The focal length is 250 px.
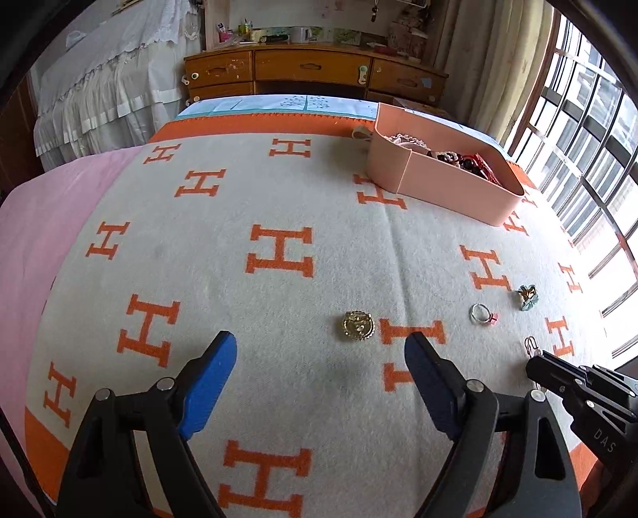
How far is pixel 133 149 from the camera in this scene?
49.5 cm

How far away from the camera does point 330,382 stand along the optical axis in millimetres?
123

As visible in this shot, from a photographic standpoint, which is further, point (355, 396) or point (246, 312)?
point (246, 312)

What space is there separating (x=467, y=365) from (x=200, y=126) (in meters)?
0.419

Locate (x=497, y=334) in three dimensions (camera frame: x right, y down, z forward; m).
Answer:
(0.133, 0.048, 0.142)

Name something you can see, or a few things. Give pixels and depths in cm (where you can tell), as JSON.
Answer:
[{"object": "wooden dresser", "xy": [311, 76], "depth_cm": 79.8}, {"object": "grey blanket", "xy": [279, 199], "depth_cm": 19.9}, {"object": "gold pendant", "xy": [358, 326], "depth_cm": 13.8}, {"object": "pink sheet", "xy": [40, 223]}]

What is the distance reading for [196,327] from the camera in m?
0.134

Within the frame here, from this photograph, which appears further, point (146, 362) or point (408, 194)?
point (408, 194)

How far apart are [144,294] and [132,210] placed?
107mm

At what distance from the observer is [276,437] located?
0.104 meters

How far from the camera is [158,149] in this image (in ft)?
0.833

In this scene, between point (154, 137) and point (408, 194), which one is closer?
point (408, 194)

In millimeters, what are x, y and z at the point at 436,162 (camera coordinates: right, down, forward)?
(102, -92, 179)

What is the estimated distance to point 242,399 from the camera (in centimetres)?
11.4

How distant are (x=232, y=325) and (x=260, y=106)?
37.3cm

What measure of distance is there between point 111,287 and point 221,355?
0.433 feet

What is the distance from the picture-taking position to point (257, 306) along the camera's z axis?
5.74 inches

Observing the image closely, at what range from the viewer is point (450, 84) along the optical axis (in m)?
0.717
